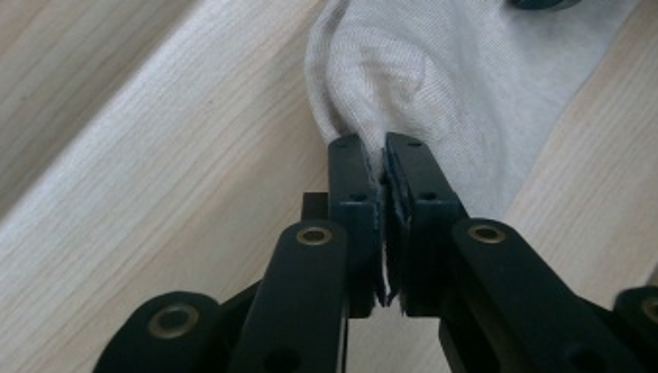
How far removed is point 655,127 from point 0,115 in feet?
0.703

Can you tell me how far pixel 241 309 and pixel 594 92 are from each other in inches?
5.70

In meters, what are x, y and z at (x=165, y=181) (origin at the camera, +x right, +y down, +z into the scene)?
(-0.048, -0.001, 0.125)

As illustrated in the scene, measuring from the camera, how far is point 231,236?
127 mm

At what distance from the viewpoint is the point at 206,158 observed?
127 mm

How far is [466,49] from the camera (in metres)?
0.119

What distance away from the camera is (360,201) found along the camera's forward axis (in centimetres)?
8.4

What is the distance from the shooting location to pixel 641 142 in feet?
0.487

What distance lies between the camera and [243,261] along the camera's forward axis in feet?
0.417

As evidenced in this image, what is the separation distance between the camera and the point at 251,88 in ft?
0.428

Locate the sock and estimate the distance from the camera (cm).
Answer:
(447,61), 10.6 cm

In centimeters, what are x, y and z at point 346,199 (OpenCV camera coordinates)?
(0.4, 0.2, 8.5)

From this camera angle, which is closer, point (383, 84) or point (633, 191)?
point (383, 84)

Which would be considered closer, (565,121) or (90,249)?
(90,249)

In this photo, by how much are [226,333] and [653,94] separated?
17.0 centimetres

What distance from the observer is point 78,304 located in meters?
0.120

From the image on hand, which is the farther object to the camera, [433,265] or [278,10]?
[278,10]

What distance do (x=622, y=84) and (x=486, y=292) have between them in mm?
132
